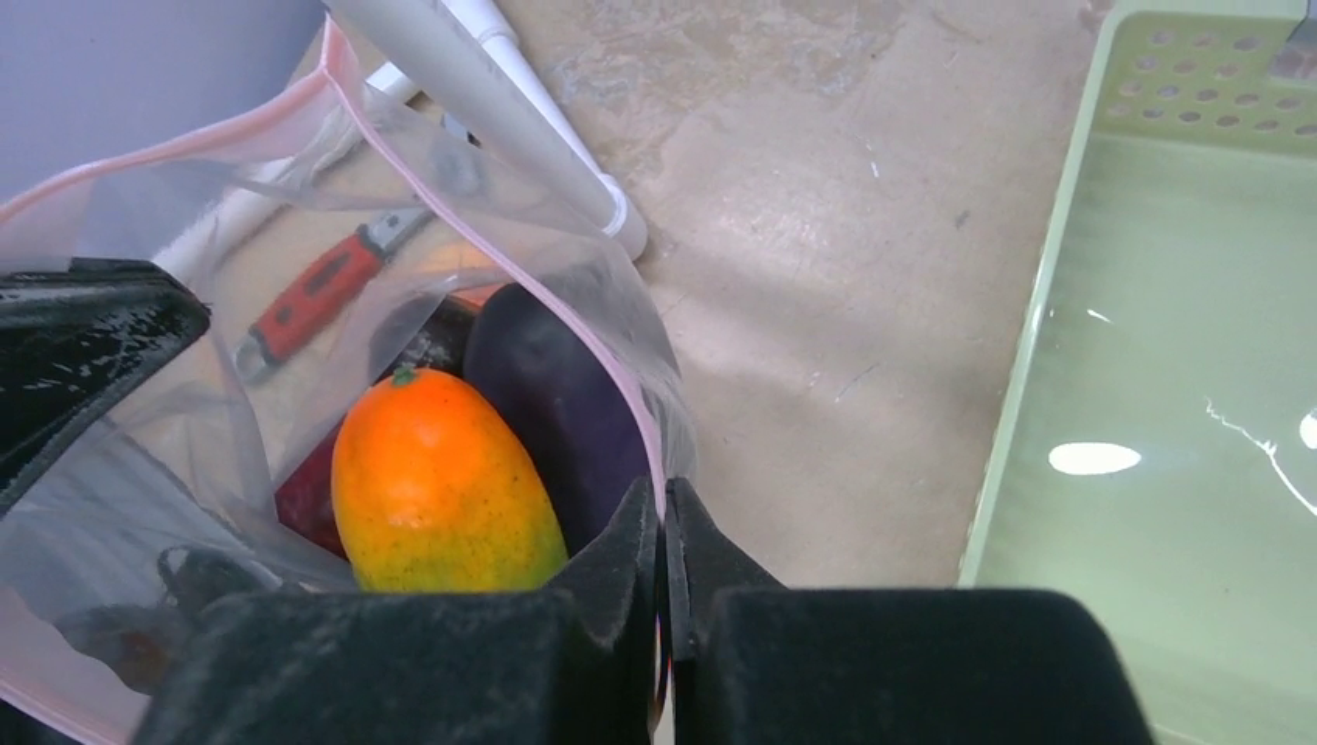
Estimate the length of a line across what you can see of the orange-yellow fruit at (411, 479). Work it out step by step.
Real size ≈ 5.2 cm
Endpoints: (332, 481), (539, 478)
Size in the image = √((539 − 332)² + (481 − 478)²) = 207 px
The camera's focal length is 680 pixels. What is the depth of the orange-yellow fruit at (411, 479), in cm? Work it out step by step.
Distance = focal length × real size / size in the image = 680 × 5.2 / 207 = 17.1 cm
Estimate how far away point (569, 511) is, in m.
0.191
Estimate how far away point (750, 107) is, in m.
0.389
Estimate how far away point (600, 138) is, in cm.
41.3
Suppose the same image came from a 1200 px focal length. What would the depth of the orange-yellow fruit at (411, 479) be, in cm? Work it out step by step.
Distance = focal length × real size / size in the image = 1200 × 5.2 / 207 = 30.1 cm
